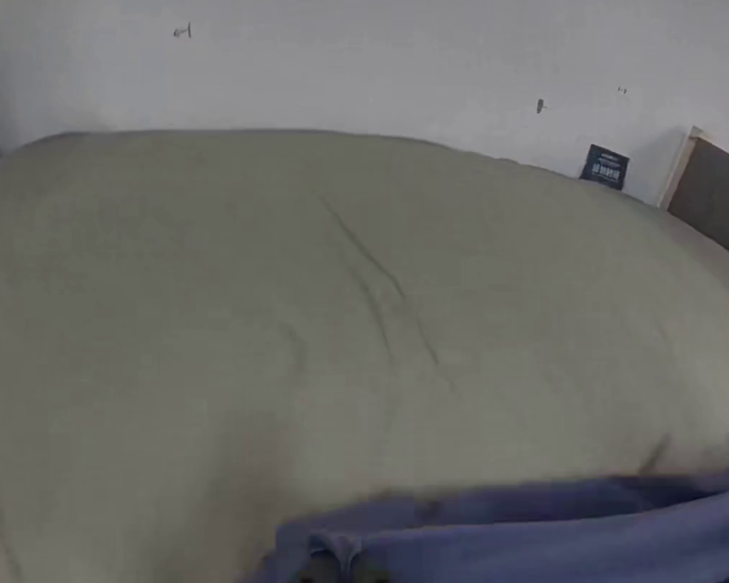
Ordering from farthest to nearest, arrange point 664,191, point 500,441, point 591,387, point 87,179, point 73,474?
point 664,191
point 87,179
point 591,387
point 500,441
point 73,474

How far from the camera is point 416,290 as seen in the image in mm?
402

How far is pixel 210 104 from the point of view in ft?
3.24

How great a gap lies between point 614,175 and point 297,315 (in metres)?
1.34

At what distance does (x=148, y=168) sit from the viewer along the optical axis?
0.64 metres

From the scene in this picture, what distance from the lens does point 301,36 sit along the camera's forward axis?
930 millimetres

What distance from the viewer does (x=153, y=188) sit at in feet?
1.82

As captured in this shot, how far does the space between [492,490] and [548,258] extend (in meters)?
0.41

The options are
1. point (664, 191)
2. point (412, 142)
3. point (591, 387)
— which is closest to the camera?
point (591, 387)

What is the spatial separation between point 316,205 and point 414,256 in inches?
6.54

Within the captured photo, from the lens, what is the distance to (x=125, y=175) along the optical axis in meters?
0.61

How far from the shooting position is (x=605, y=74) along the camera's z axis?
3.388ft

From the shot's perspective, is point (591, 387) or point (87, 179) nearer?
point (591, 387)

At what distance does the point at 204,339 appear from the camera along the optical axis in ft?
0.98

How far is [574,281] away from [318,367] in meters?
0.39

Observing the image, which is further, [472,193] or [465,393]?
[472,193]

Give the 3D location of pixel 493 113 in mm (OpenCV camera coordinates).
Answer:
(366, -529, 1096)

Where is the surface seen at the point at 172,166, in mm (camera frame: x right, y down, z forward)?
(-325, -232, 648)

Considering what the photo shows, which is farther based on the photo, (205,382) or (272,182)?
(272,182)

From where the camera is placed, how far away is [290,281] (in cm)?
38.0

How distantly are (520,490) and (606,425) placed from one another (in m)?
0.12

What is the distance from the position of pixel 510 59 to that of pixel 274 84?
63.7cm

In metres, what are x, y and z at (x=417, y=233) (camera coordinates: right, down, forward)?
(0.067, -0.076, 0.520)
